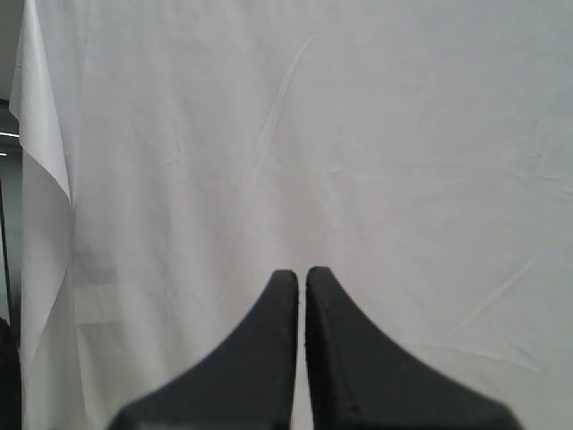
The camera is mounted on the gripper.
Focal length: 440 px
Query: How far is pixel (108, 285) from me, looking through this camera?
Result: 84.5 cm
Query: Is the white curtain seen at (403, 133) less than 40 cm away from where the picture was taken? Answer yes or no.
Result: No
Query: Between pixel (96, 186) and pixel (319, 409), what's closest to the camera?
Result: Pixel (319, 409)
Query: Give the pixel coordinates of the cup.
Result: Not found
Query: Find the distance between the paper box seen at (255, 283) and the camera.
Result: Not visible
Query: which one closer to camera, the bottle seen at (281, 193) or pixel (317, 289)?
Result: Not in the image
